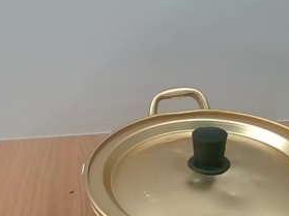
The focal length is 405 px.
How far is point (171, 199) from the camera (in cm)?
25.1
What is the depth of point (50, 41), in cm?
42.9
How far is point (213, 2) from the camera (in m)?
0.406
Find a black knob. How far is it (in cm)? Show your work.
Position in the image: (208, 151)
Edge pixels: (208, 126), (208, 175)
Size in the image = 175 - 126 = 49 px
True size ≈ 3.3 cm
Distance from the camera = focal length · true size / size in the image = 405 · 3.3 / 49 = 27.3 cm
